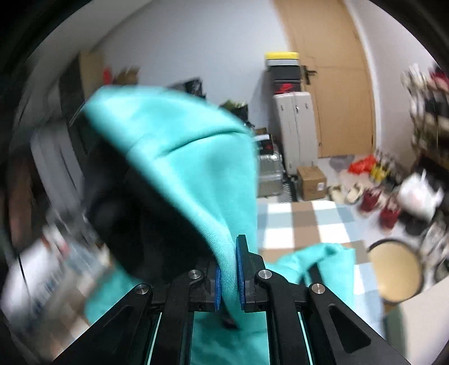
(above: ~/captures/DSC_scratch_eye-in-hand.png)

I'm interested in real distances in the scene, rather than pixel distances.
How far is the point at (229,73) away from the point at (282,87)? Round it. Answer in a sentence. A straight line from the point at (229,73) to the point at (282,87) would be 0.6 metres long.
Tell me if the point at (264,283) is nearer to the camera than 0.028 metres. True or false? false
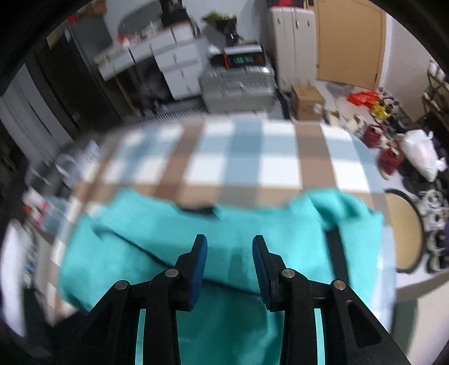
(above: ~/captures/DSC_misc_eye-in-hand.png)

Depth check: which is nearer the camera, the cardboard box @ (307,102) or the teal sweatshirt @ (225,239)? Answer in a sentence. From the camera's viewpoint, the closer of the cardboard box @ (307,102) and the teal sweatshirt @ (225,239) is the teal sweatshirt.
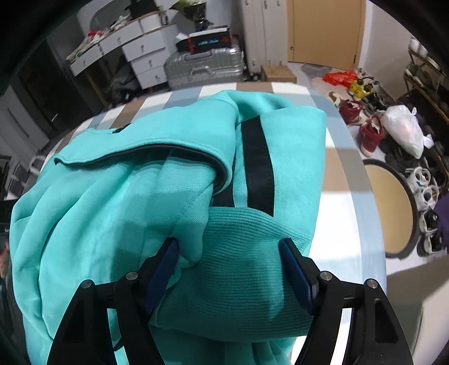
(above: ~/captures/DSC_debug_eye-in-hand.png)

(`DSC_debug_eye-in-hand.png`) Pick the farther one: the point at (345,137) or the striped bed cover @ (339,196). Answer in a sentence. Of the point at (345,137) and the striped bed cover @ (339,196), the camera is farther from the point at (345,137).
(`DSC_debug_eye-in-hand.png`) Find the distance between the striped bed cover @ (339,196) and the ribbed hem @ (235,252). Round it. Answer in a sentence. From the striped bed cover @ (339,196) to the ribbed hem @ (235,252) it is 0.1 metres.
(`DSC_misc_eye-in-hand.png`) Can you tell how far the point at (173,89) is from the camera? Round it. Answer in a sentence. From where the picture was taken, the point at (173,89) is about 1.1 metres away.
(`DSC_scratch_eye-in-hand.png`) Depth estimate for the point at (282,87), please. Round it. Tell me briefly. The point at (282,87) sits 1.1 metres from the camera.
